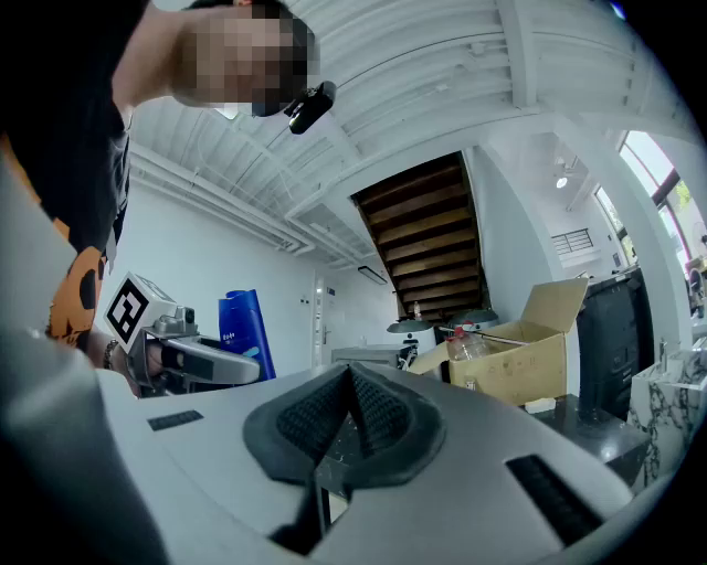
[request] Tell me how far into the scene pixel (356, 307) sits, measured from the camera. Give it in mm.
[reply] 3863 mm
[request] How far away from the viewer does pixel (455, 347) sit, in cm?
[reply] 92.3 cm
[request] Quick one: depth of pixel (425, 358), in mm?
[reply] 948 mm
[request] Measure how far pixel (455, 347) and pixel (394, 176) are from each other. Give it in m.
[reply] 1.786 m
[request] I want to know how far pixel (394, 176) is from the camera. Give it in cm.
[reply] 168.3 cm
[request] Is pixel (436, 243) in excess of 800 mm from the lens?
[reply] Yep
